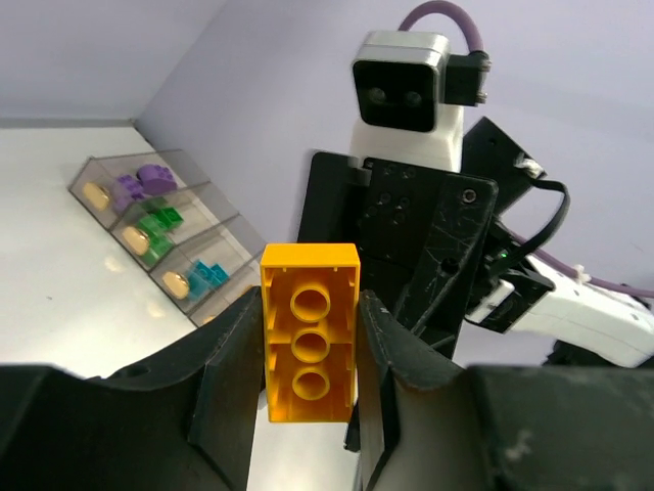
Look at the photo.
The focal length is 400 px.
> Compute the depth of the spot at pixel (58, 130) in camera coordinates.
Roughly 0.597 meters from the viewpoint.
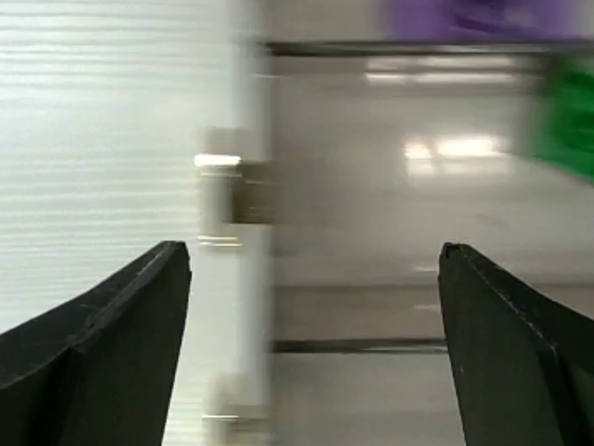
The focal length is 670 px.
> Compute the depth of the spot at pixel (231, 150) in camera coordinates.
Roughly 0.232 meters from the viewpoint.
